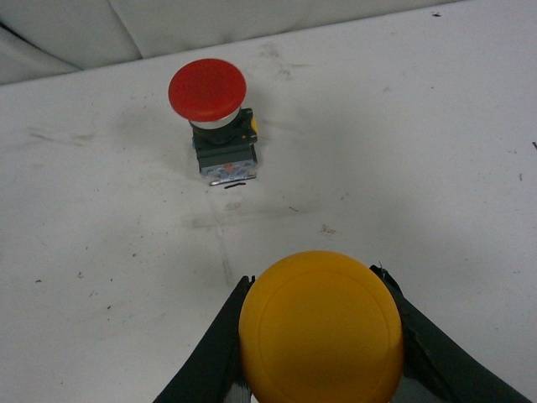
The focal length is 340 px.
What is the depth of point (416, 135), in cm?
23.5
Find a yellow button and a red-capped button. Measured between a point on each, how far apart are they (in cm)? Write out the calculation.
Yellow button: at (320, 325), depth: about 7.2 cm
Red-capped button: at (207, 88), depth: about 16.6 cm
Gap across the image: about 9.4 cm
Depth gap = 16.6 - 7.2 = 9.4 cm
Distance = sqrt(gap across the image^2 + depth gap^2) = sqrt(9.4^2 + 9.4^2) = 13.3 cm
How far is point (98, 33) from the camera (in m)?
0.241
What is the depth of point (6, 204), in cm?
23.1
